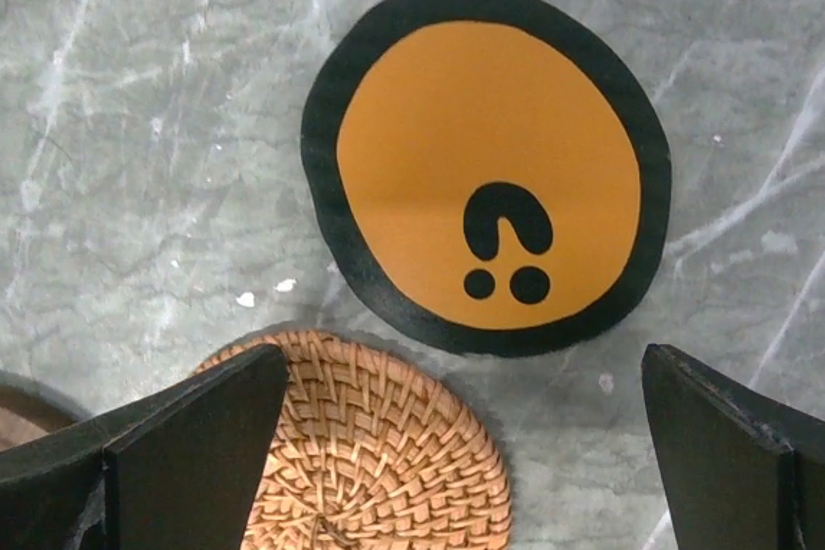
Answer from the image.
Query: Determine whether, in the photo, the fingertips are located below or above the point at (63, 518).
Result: above
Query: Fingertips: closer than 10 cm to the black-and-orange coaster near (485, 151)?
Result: yep
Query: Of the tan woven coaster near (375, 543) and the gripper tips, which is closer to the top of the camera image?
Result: the gripper tips
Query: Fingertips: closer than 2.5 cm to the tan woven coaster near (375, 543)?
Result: nope
